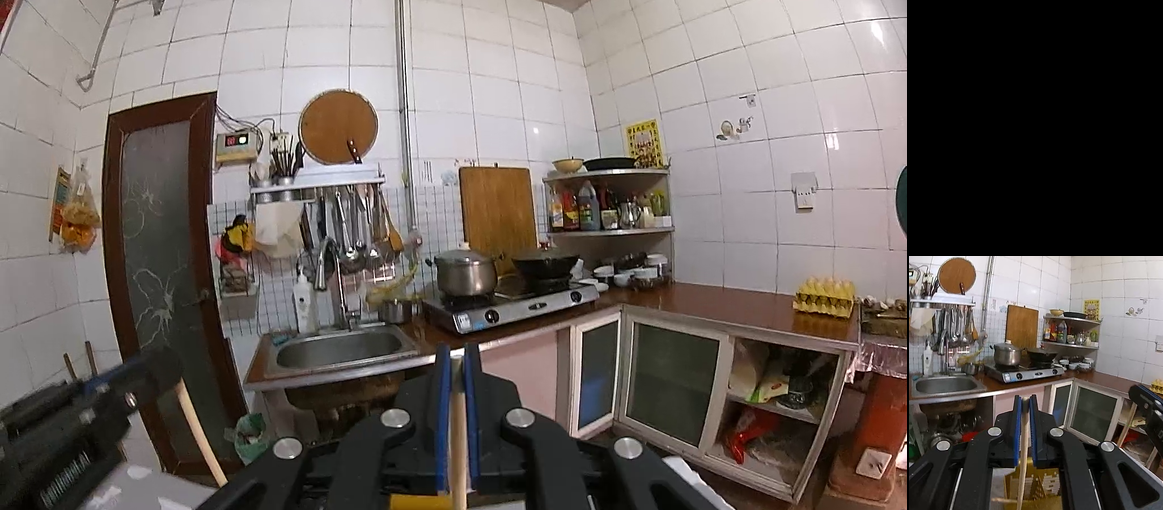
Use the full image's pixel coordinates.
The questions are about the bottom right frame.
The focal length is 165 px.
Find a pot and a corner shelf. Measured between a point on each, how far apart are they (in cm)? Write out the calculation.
Pot: pixel (1008, 353), depth ≈ 131.7 cm
Corner shelf: pixel (1074, 345), depth ≈ 186.7 cm
Difference across the image ≈ 71.9 cm
Depth difference = 186.7 − 131.7 = 55.0 cm
Distance = √(difference across the image² + depth difference²) = √(71.9² + 55.0²) = 90.5 cm
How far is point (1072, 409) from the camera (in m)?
1.64
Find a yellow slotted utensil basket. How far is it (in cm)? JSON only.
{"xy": [1046, 483], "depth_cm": 29.3}
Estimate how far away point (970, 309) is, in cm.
138.5
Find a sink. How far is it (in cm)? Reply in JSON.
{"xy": [945, 386], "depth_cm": 105.6}
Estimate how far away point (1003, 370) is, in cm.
127.6
